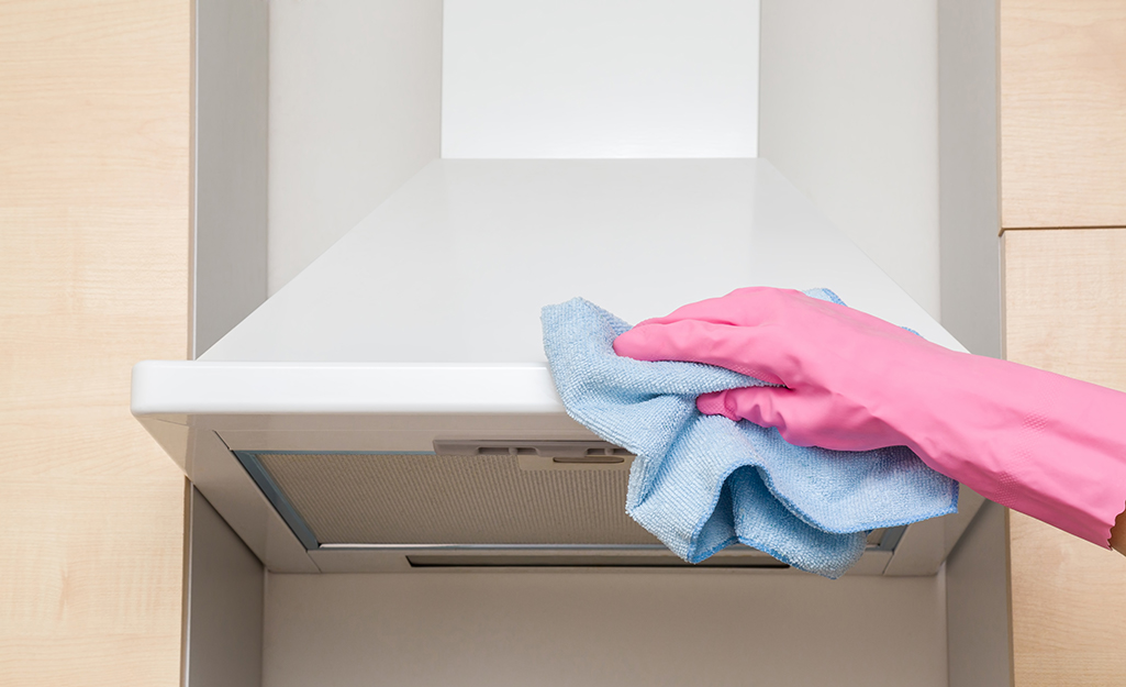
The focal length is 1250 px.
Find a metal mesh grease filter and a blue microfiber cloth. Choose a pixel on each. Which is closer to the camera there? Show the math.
Metal mesh grease filter: at (453, 500), depth ≈ 92.2 cm
Blue microfiber cloth: at (727, 458), depth ≈ 67.0 cm
Compare the depths: 67.0 < 92.2
Answer: blue microfiber cloth
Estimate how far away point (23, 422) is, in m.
0.957
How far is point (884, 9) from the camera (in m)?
1.184
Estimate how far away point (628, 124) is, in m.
0.990
